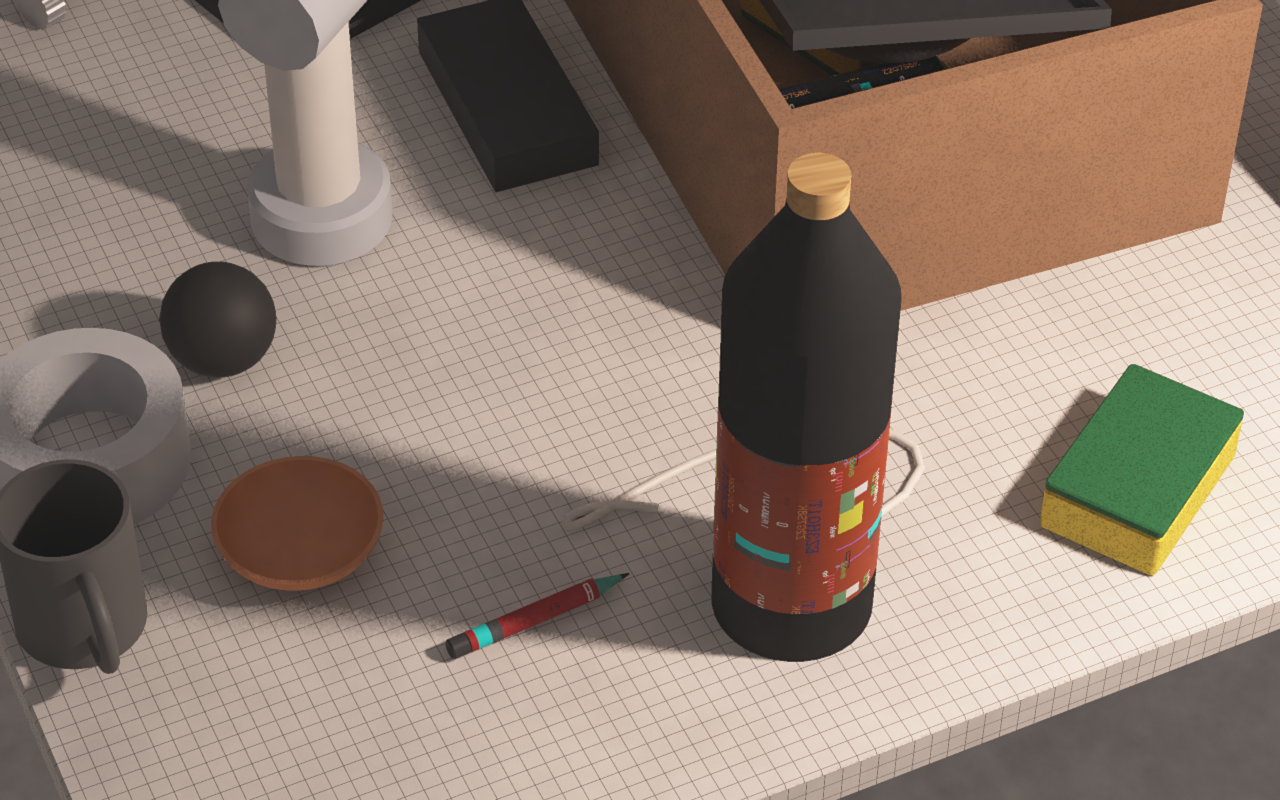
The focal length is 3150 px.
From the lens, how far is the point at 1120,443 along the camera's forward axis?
5.715ft

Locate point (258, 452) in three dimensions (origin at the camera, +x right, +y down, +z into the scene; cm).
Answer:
(-21.6, 3.0, 178.4)

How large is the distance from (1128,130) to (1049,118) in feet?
0.197

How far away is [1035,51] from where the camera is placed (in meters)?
1.768

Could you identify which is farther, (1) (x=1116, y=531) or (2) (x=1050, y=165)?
(2) (x=1050, y=165)

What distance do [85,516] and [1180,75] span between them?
669 millimetres

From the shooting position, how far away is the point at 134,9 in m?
2.055

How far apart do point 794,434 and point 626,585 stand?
0.663ft

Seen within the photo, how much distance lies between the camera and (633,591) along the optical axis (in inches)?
67.52

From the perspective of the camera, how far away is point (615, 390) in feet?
5.970

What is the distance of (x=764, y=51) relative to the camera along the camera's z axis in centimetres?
202.5

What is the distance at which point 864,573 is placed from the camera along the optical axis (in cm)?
165.6

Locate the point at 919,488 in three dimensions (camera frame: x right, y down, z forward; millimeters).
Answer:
(157, 50, 1769)

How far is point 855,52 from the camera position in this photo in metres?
1.888

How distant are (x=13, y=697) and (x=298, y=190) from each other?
751 millimetres

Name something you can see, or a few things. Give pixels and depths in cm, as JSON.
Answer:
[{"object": "bottle", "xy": [803, 423], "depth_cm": 154.7}, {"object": "marker", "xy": [529, 615], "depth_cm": 168.9}]

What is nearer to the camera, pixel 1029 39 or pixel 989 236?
pixel 989 236

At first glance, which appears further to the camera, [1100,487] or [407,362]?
[407,362]
